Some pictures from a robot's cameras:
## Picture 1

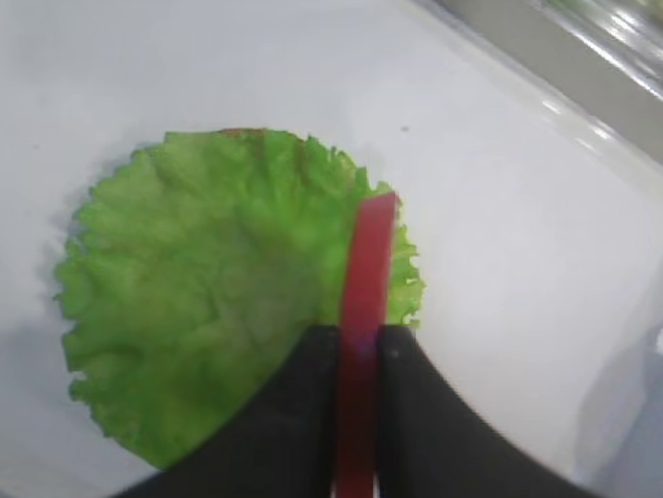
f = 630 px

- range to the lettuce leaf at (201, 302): 8.1 in.
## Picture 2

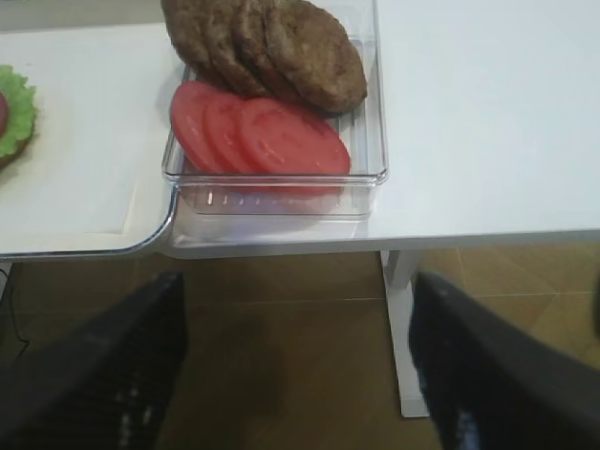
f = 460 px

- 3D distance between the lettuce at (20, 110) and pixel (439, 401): 13.9 in.
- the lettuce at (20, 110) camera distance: 13.4 in.
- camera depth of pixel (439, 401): 4.2 in.
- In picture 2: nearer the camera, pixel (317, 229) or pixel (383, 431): Pixel (317, 229).
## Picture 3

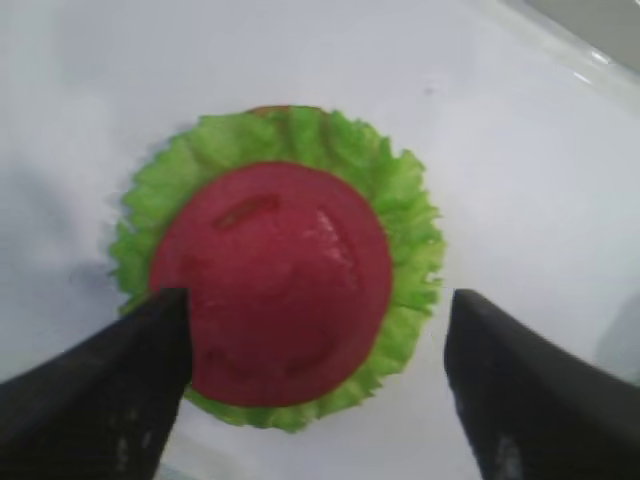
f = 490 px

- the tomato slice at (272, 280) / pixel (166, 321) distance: 1.9 in.
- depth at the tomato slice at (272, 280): 5.8 in.
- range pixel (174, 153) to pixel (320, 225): 2.3 in.
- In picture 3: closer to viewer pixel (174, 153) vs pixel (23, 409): Pixel (23, 409).
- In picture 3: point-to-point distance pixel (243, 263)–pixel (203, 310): 0.7 in.
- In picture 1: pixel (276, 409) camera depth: 3.4 in.
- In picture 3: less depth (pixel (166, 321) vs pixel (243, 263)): Pixel (166, 321).
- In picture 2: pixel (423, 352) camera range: 4.5 in.
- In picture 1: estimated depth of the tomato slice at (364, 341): 4.5 in.
